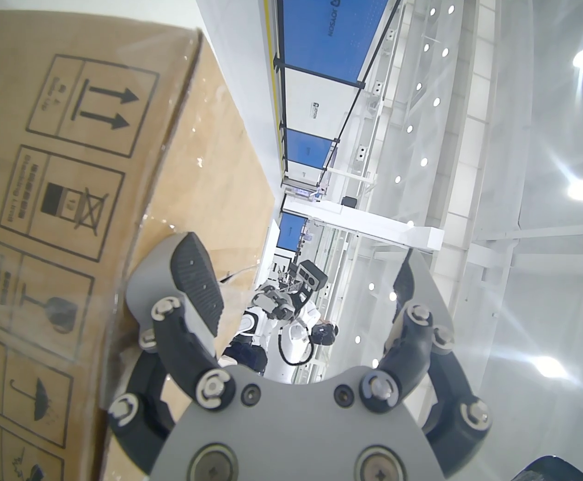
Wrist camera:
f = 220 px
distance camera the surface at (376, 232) 317.2 in
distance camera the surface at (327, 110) 129.0 in
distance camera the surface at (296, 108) 135.5 in
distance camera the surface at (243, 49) 70.6 in
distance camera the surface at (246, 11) 63.1 in
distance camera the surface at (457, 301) 296.6 in
